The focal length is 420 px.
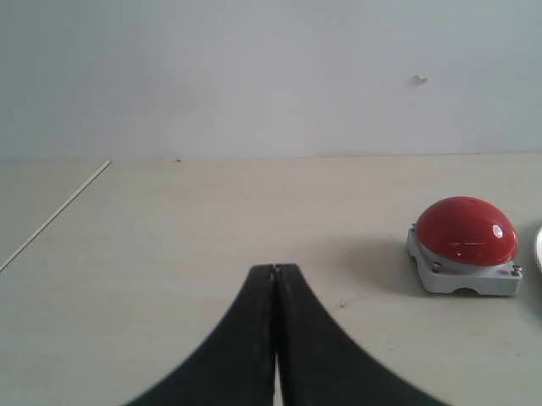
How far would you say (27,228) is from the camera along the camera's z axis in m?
0.557

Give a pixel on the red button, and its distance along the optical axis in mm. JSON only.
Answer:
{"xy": [467, 233], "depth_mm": 385}

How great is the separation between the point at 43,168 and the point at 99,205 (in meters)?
0.207

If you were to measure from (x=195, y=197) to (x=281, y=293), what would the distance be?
0.520m

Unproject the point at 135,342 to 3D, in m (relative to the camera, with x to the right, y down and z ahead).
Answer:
(-0.120, 0.141, 0.375)

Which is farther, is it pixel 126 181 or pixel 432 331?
pixel 126 181

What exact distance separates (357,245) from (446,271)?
10.9 cm

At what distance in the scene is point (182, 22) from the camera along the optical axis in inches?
23.78

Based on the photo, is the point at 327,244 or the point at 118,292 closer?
the point at 118,292

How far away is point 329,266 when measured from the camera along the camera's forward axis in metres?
0.451

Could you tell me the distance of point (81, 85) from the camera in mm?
667

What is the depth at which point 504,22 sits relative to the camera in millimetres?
573

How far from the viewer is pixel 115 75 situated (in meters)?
0.654

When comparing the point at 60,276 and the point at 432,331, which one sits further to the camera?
the point at 60,276

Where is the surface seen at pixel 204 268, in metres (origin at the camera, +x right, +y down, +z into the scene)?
(-0.072, 0.093, 0.459)

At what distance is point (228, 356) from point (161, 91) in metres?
0.636

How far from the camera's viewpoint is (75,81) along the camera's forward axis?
26.14 inches

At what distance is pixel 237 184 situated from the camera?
0.631m
